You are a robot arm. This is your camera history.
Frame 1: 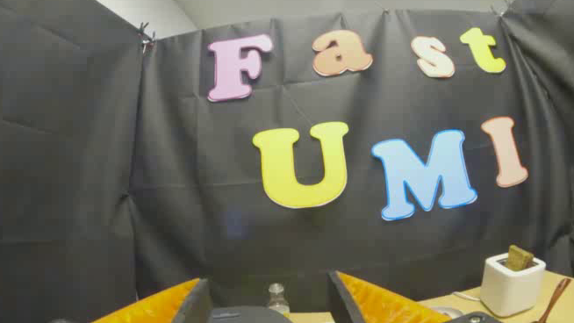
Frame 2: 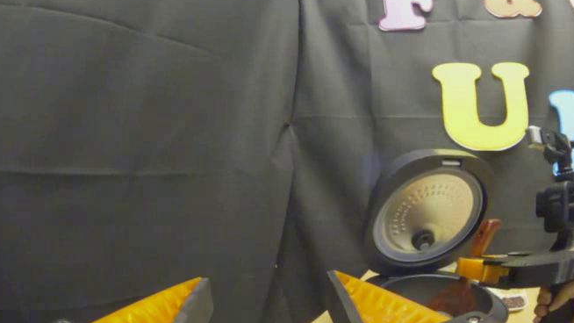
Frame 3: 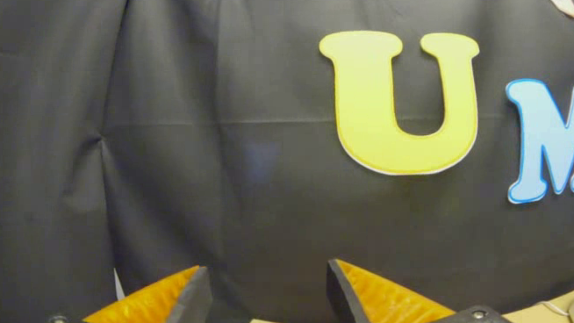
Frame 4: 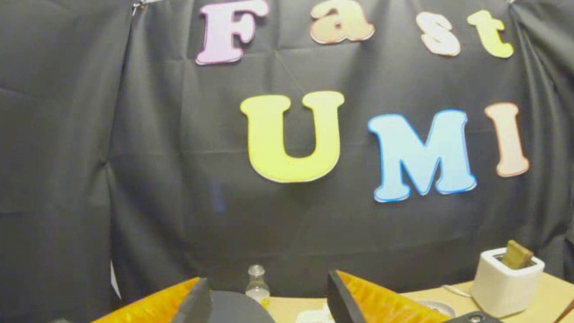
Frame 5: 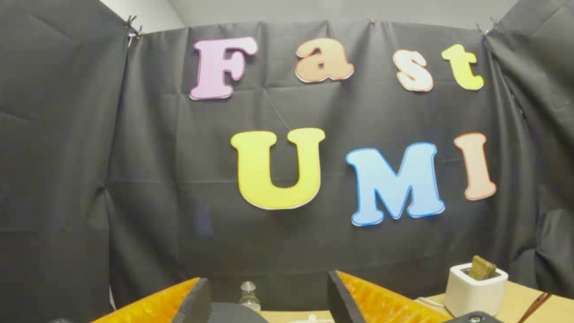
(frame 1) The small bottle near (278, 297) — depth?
Approx. 79.5 cm
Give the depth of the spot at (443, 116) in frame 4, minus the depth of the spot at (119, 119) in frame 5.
-23.0 cm
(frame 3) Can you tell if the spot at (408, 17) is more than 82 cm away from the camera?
No
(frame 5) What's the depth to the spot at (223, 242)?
Approx. 95.2 cm
